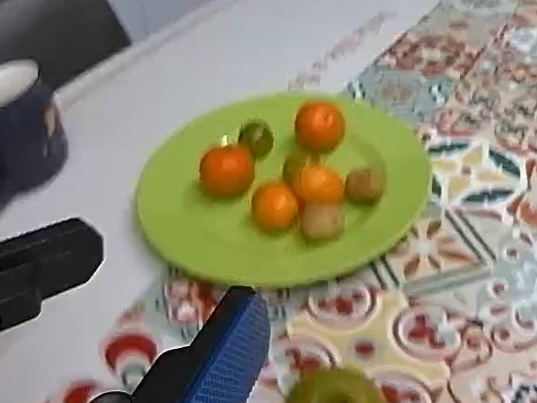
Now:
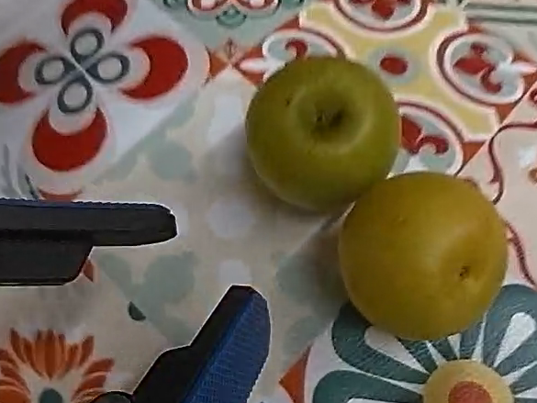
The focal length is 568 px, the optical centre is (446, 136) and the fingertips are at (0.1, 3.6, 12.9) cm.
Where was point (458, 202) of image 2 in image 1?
out of view
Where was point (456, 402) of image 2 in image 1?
out of view
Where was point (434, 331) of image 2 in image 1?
out of view
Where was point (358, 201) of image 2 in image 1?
out of view
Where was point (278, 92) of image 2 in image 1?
[301, 400]
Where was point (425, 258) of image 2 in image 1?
out of view
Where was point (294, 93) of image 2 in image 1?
[311, 399]
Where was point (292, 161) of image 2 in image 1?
out of view
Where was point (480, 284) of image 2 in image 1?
out of view
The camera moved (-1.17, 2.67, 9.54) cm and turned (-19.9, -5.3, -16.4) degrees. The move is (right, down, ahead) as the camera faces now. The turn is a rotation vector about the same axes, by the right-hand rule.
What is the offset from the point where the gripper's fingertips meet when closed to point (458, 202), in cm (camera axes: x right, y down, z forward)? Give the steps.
Match in image 1: out of view, so can't triangulate
Depth by eye ~ 14.8 cm
Right of the camera = (x - centre x) * depth / focal length = (458 - 446) * 14.8 / 568 = 0.3 cm
Down from the camera = (y - centre y) * depth / focal length = (202 - 136) * 14.8 / 568 = 1.7 cm
Offset = (right, down, depth) - fingertips = (0.3, 1.7, 14.8) - (0.1, 3.6, 12.9) = (0.2, -1.9, 1.9) cm
Would the fingertips close on that exact spot? no
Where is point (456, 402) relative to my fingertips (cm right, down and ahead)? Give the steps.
Match in image 1: out of view, so can't triangulate
Depth by eye ~ 16.2 cm
Right of the camera ~ 0.3 cm
Down from the camera ~ 8.2 cm
Offset = (right, down, depth) - fingertips = (0.3, 8.2, 16.2) - (0.1, 3.6, 12.9) = (0.2, 4.6, 3.3) cm
Would the fingertips close on that exact spot? no
